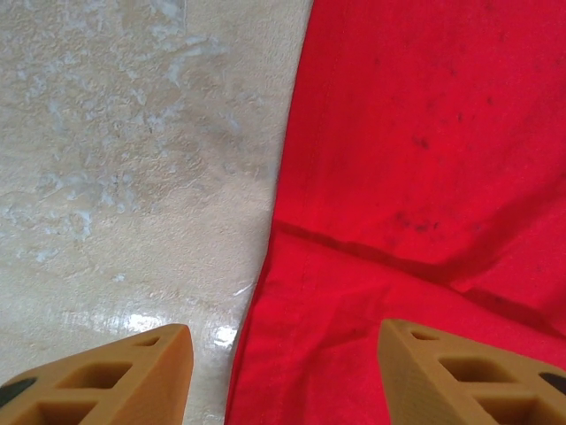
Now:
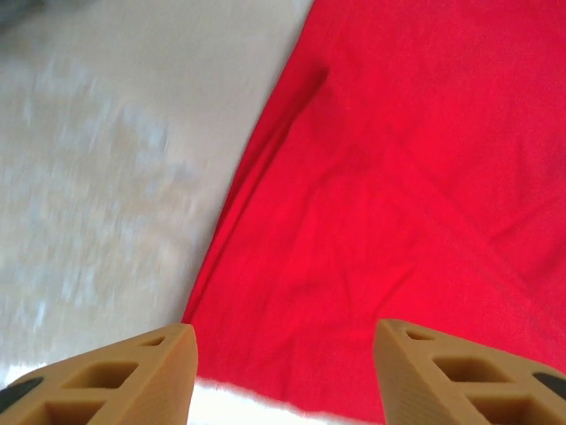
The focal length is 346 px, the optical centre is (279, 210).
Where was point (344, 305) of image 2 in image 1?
[433, 197]
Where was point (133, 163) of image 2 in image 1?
[150, 40]
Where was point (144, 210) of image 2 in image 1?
[173, 97]
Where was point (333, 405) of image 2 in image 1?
[428, 317]
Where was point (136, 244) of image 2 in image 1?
[171, 139]
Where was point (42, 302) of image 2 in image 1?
[85, 211]
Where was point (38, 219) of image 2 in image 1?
[62, 120]
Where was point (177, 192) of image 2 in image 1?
[207, 71]
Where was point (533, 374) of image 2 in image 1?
on the gripper
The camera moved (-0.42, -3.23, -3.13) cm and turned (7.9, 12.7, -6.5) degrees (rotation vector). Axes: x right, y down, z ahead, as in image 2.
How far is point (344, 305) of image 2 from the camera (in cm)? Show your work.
Match in image 1: (433, 197)
Lens distortion: small
Corrected for the turn = (433, 197) rotated by (-7.9, -12.7, 6.5) degrees = (347, 256)
Parallax in y = 256 − 305 = -49 px
Pixels from centre = 256 − 210 = 46 px
Depth = (focal length × move down − pixels from centre × move ahead) ÷ parallax = (346 × (-3.23) − 46 × (-3.13)) ÷ (-49) = (-1117.58 − (-143.98)) ÷ (-49) = -973.6 ÷ (-49) = 19.9 cm
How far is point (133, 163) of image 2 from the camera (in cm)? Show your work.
Match in image 1: (150, 40)
Lens distortion: small
Corrected for the turn = (150, 40) rotated by (-7.9, -12.7, 6.5) degrees = (84, 63)
Parallax in y = 63 − 163 = -100 px
Pixels from centre = 63 − 210 = -147 px
Depth = (focal length × move down − pixels from centre × move ahead) ÷ parallax = (346 × (-3.23) − (-147) × (-3.13)) ÷ (-100) = (-1117.58 − 460.11) ÷ (-100) = -1577.69 ÷ (-100) = 15.8 cm
